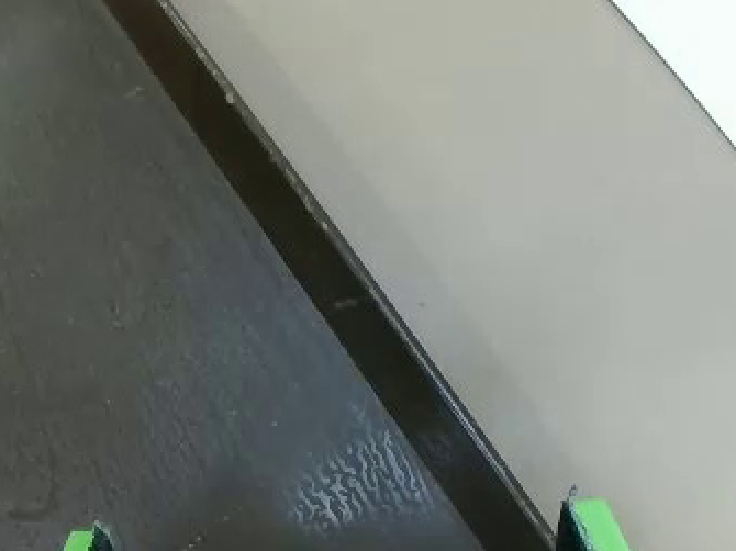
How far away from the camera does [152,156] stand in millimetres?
255

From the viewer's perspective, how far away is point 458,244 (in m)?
0.25

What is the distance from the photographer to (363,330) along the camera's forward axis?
0.749ft

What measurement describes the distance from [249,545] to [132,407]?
0.189ft

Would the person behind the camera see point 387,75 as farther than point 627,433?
Yes

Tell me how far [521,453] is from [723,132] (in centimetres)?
12.6

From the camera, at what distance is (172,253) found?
0.819 feet

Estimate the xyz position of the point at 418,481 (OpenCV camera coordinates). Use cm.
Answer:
(1.6, 6.2, 23.3)

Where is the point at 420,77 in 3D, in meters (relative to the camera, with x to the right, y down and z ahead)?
(0.018, -0.065, 0.257)

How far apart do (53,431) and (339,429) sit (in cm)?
9.5

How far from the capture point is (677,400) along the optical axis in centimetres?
23.5

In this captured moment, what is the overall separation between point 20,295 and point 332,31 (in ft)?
0.46

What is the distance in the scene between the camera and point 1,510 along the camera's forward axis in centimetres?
24.0

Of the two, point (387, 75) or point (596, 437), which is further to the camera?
point (387, 75)

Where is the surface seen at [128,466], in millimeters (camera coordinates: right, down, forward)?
(-76, 61, 239)

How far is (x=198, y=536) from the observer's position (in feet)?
0.77

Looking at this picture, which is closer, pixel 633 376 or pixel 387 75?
pixel 633 376

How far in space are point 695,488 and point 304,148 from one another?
167 millimetres

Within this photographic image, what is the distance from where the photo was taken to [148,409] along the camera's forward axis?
242mm

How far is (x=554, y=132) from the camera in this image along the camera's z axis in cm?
25.1

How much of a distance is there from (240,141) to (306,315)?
0.186 ft
